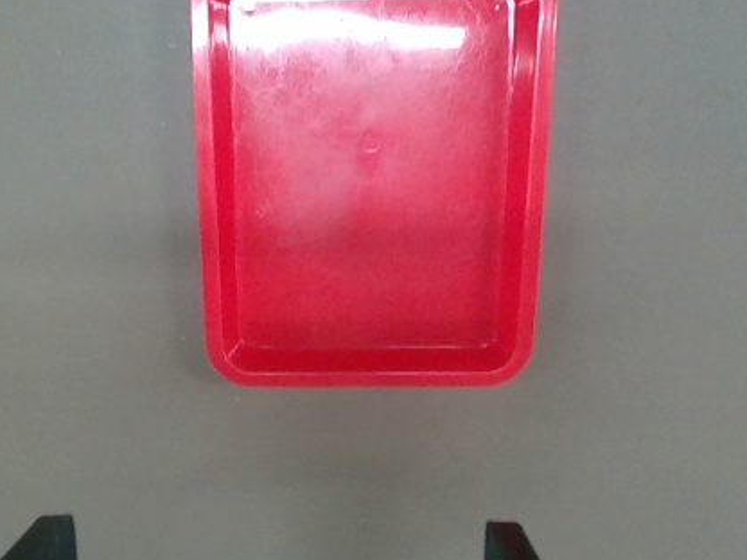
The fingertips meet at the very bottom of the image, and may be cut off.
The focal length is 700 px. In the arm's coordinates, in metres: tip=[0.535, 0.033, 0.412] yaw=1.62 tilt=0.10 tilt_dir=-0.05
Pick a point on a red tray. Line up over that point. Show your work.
Red tray: pixel (374, 81)
Where the gripper would land: (320, 245)
Gap right in the picture ≈ 0.044 m
Gap up in the picture ≈ 0.129 m
Picture right, in the arm's axes = (cos(yaw), sin(yaw)) = (cos(1.62), sin(1.62)) = (-0.049, 0.999)
Picture up, in the arm's axes = (-sin(yaw), cos(yaw)) = (-0.999, -0.049)
Move = gap right × picture right + gap up × picture up = 0.044 × (-0.049, 0.999) + 0.129 × (-0.999, -0.049) = (-0.131, 0.038) m
New position = tip + move = (0.535, 0.033) + (-0.131, 0.038) = (0.404, 0.071) m
Length of the move = √((-0.131)² + 0.038²) = 0.136 m
Lined up before moving (within 0.02 m)? 0.136 ≥ 0.02, so no
